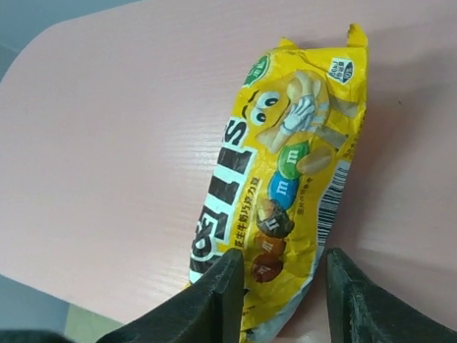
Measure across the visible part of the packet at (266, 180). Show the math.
Actual size ≈ 4.5 cm
Opposite edges: (216, 165), (338, 202)
Size in the image = √((338 − 216)² + (202 − 165)²) = 127 px
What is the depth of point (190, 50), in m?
0.217
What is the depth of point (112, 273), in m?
0.216
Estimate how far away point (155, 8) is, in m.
0.241
